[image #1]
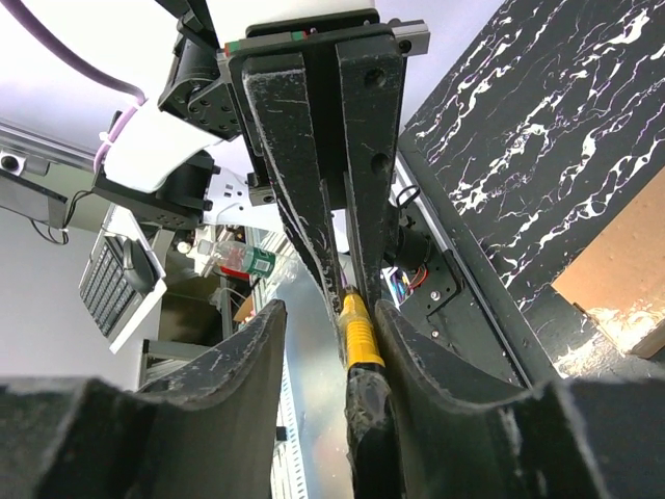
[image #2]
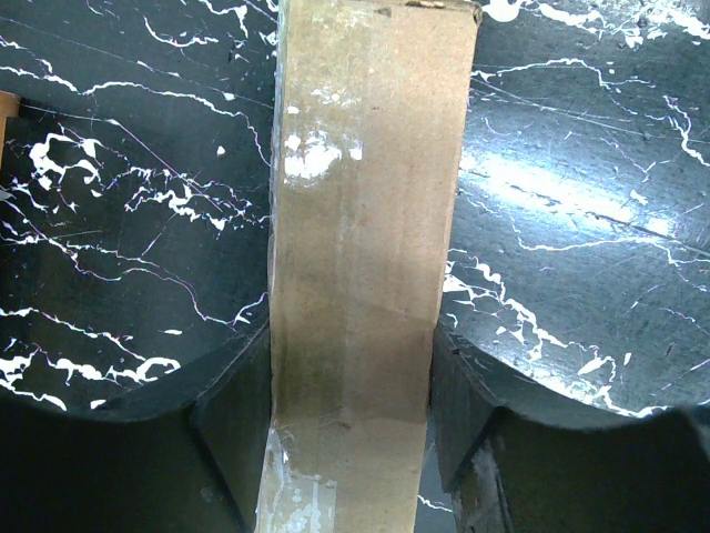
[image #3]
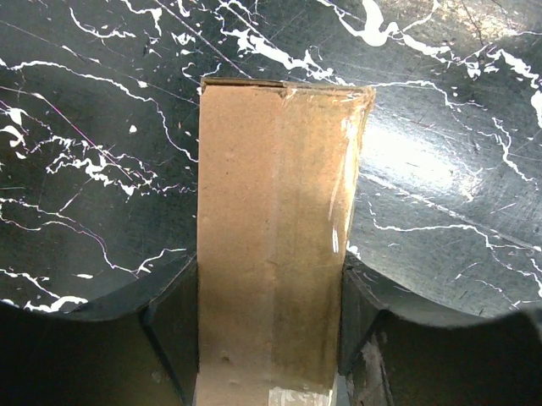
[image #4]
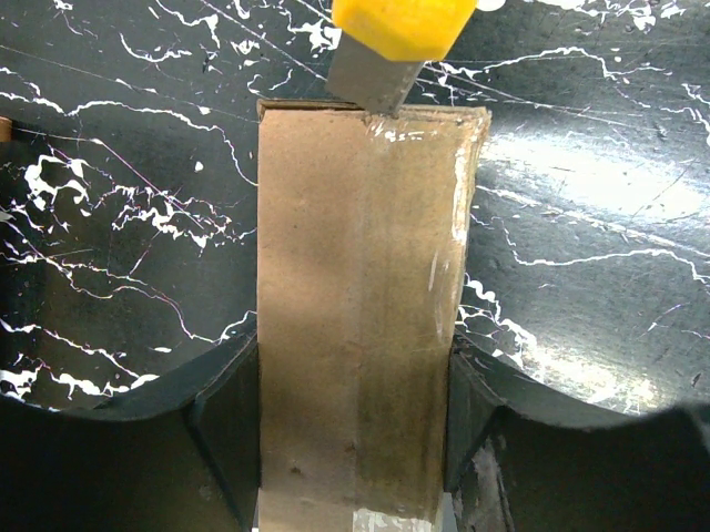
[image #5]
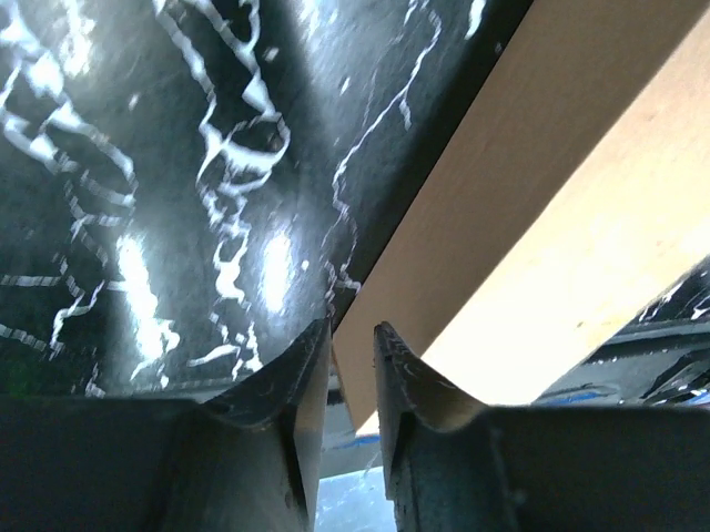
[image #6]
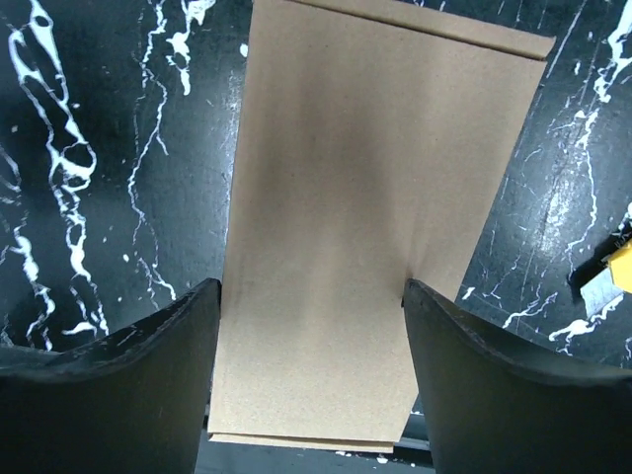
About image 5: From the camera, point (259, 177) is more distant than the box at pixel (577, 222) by 2 cm.
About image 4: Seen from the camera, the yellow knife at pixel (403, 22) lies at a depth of 7 cm.
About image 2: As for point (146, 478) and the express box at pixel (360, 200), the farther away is the express box at pixel (360, 200).
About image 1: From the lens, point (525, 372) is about 47 cm away.
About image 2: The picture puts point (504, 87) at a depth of 20 cm.
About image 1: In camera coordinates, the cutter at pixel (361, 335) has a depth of 13 cm.
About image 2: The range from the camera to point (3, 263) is 25 cm.
